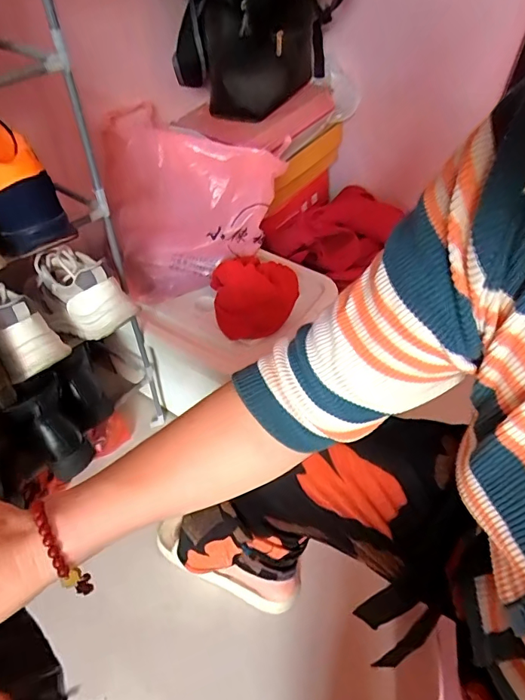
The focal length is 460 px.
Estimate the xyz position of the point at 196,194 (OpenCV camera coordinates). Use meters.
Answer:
(-0.118, -0.276, 0.821)

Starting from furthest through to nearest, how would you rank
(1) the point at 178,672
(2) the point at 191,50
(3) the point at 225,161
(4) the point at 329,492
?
(2) the point at 191,50 → (3) the point at 225,161 → (1) the point at 178,672 → (4) the point at 329,492

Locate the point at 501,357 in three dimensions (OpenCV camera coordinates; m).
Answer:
(0.126, 0.004, 0.242)

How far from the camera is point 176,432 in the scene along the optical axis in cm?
35.6

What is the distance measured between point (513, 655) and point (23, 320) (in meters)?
0.605

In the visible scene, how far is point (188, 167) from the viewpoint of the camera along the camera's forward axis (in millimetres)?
823

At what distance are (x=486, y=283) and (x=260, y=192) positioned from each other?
622 millimetres

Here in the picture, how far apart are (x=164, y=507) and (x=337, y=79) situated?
108.2cm

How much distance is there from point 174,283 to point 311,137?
513 millimetres

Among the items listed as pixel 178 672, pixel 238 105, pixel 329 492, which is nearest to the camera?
pixel 329 492

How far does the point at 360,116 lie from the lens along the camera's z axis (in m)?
1.159

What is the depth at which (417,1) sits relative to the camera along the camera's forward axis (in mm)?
1054

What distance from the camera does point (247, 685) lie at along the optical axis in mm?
689

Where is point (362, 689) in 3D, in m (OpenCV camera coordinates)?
(0.147, 0.500, 0.679)

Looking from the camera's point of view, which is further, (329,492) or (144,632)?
(144,632)

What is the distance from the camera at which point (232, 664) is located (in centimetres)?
70.2

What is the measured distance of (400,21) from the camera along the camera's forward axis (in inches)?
42.15

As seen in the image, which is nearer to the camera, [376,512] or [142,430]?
[376,512]

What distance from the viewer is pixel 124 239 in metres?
0.855

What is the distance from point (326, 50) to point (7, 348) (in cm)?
92.8

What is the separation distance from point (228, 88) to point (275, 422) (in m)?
0.839

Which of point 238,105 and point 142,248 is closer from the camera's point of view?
point 142,248

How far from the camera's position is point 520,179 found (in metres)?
0.202
